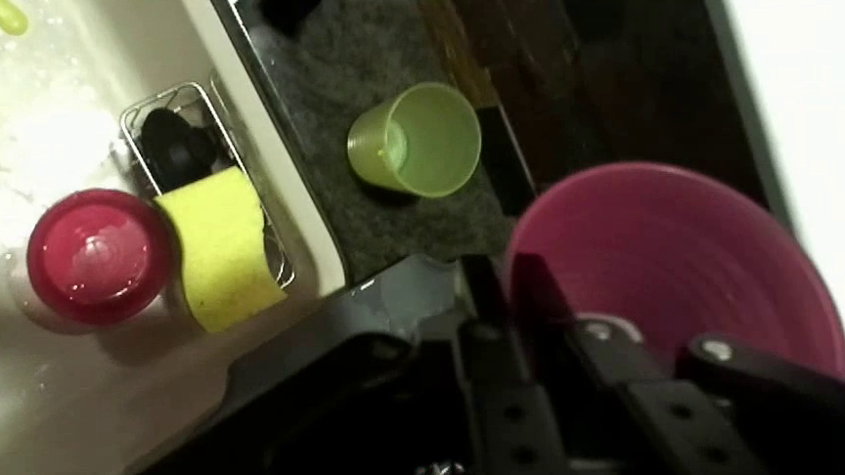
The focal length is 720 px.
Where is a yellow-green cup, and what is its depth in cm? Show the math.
Location: (420, 142)
Opposite edges: (361, 179), (476, 115)
Size in the image = sqrt((476 - 361)^2 + (179 - 115)^2) = 132 px
True size: about 9.6 cm
Distance from the camera = focal length * true size / size in the image = 720 * 9.6 / 132 = 52.4 cm
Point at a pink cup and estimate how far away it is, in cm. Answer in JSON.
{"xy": [686, 258], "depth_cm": 17.9}
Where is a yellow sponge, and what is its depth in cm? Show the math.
Location: (224, 249)
Opposite edges: (201, 180), (244, 320)
Size in the image = sqrt((244 - 201)^2 + (320 - 180)^2) = 146 px
True size: about 11.5 cm
Distance from the camera = focal length * true size / size in the image = 720 * 11.5 / 146 = 56.7 cm
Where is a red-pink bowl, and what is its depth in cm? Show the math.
Location: (98, 258)
Opposite edges: (54, 205), (145, 307)
Size in the image = sqrt((145 - 54)^2 + (307 - 205)^2) = 137 px
True size: about 12.0 cm
Distance from the camera = focal length * true size / size in the image = 720 * 12.0 / 137 = 63.1 cm
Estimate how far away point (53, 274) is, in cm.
63.7
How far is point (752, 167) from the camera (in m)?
0.385
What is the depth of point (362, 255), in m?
0.558
